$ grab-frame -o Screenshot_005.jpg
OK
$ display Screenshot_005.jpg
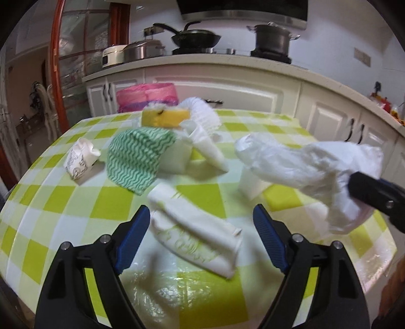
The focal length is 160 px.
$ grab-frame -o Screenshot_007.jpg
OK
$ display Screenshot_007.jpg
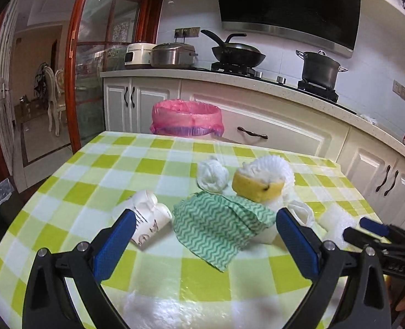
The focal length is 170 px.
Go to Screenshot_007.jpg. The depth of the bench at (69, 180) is 0.270 m.
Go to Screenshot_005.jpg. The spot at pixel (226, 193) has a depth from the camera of 0.200 m.
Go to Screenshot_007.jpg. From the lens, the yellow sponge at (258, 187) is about 0.191 m away.
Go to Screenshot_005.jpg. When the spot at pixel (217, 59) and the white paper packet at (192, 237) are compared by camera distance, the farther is the spot at pixel (217, 59).
